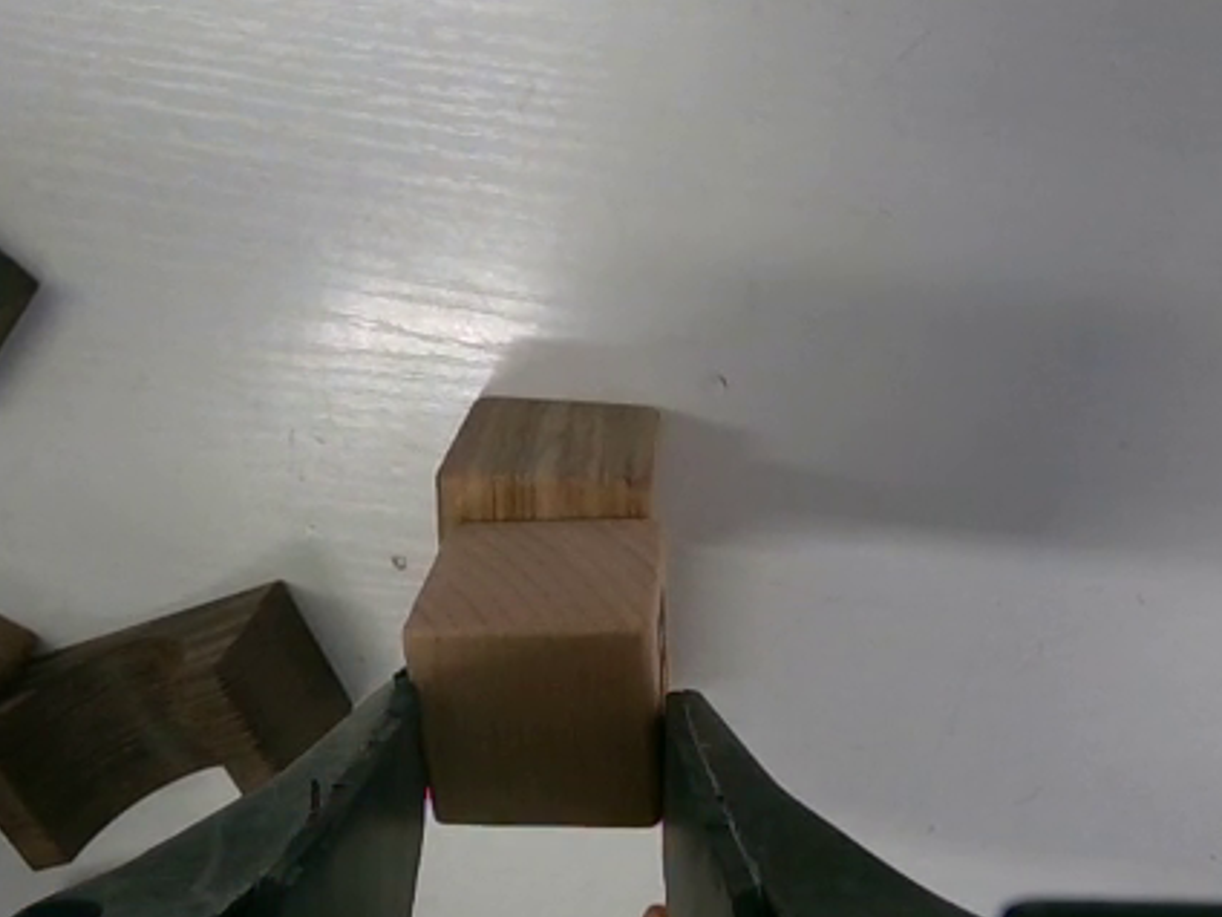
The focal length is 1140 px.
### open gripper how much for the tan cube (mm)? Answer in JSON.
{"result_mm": 30}

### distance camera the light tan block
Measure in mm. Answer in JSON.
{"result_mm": 161}

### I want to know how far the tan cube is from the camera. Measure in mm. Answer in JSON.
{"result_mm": 133}

